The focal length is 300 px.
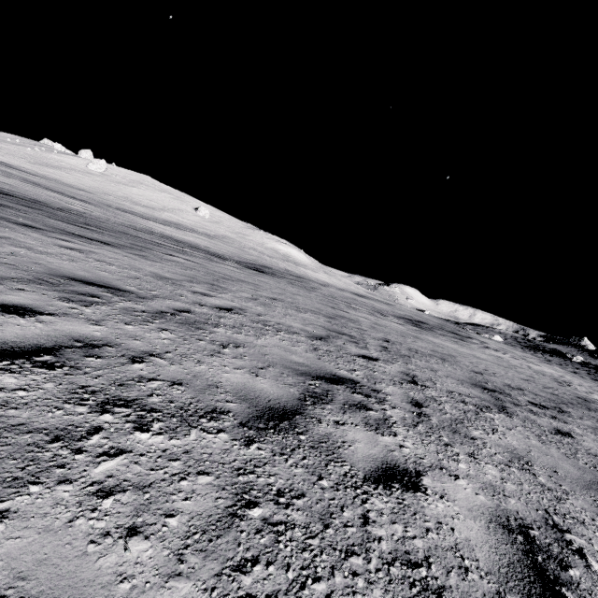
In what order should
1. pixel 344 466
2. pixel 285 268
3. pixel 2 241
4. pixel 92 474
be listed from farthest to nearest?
pixel 285 268 → pixel 2 241 → pixel 344 466 → pixel 92 474

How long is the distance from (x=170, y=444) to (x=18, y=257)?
5.06 metres

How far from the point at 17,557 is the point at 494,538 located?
9.34ft

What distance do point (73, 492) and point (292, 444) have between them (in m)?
1.49

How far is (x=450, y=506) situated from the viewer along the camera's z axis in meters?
2.40

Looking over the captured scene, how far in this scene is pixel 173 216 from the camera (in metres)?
60.1

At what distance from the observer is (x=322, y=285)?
37844 mm

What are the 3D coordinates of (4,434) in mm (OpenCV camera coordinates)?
(-1630, 747, 1653)

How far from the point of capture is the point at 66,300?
3.85 metres

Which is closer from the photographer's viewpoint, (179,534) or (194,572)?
(194,572)

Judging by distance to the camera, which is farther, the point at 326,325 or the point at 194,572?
the point at 326,325

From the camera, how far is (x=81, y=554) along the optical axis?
1.23 metres

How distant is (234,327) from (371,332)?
268 inches

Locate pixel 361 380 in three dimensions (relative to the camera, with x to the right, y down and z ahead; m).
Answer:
(1.00, 1.32, 4.82)

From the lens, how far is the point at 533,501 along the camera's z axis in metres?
2.95

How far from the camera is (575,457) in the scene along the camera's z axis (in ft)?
15.6

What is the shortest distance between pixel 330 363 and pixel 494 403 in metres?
4.16

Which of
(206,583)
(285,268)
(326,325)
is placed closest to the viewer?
(206,583)

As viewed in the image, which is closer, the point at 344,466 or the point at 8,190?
the point at 344,466

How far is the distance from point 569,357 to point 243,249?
70.2 metres

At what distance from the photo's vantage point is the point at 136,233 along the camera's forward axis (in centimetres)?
1794

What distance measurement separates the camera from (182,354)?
3.46 metres

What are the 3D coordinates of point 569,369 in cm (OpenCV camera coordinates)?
(4195, 1094, 4638)
